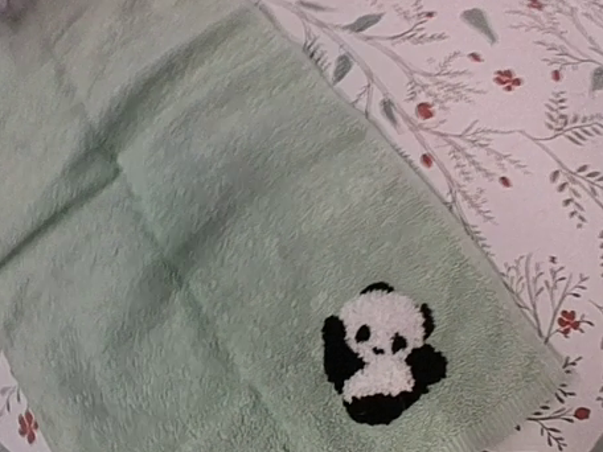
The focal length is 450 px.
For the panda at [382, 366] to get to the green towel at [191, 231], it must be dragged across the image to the left.
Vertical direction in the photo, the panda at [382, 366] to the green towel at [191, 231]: up.
